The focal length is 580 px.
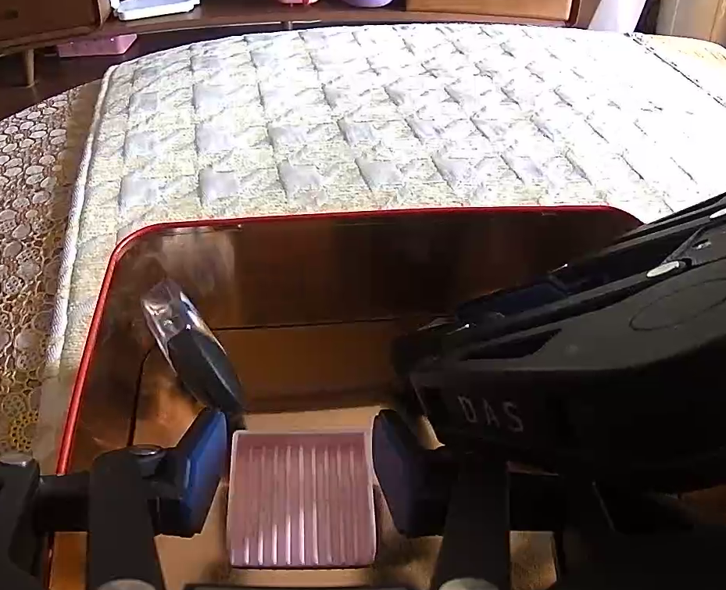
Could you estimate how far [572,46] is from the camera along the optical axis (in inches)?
19.08

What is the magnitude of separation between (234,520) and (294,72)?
31.7 cm

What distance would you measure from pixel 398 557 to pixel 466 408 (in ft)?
0.272

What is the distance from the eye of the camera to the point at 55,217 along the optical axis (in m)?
0.284

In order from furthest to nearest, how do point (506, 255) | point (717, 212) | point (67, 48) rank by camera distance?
point (67, 48) → point (506, 255) → point (717, 212)

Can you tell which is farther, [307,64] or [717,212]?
[307,64]

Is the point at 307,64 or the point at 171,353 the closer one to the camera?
the point at 171,353

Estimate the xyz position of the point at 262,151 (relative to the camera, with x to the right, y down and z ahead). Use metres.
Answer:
(-0.057, -0.082, 0.326)

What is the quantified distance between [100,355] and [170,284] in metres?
0.044

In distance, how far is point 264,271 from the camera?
0.649ft

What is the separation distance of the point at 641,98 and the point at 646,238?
0.329 m

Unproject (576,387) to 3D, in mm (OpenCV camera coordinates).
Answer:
(32, 14, 82)

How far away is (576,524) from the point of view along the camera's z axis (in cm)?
7.8

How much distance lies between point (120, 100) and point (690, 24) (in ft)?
6.067

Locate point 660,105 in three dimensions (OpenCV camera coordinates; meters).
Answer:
(0.245, -0.149, 0.413)

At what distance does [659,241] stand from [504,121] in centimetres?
23.6

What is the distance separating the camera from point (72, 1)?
4.243ft

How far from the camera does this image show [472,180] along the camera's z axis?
12.38 inches

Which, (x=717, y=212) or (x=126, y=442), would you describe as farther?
(x=126, y=442)

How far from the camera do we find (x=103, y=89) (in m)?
0.372

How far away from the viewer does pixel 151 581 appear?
0.060 metres

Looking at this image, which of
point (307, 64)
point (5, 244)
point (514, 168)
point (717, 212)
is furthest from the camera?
point (307, 64)

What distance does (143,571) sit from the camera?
2.43 inches
